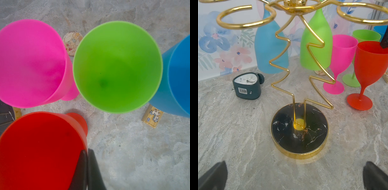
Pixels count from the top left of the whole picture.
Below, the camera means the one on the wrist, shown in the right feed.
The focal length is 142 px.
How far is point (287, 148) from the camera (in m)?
0.335
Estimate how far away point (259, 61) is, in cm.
33.7
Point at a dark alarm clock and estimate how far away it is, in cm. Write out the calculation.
Pixel: (247, 86)
Endpoints: (232, 82), (260, 87)
Span in pixels = √((260 − 232)² + (87 − 82)²) = 28 px
Physical span ≈ 8.9 cm
Depth = focal length × physical span ÷ span in pixels = 142 × 8.9 ÷ 28 = 45.1 cm
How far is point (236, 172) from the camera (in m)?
0.320
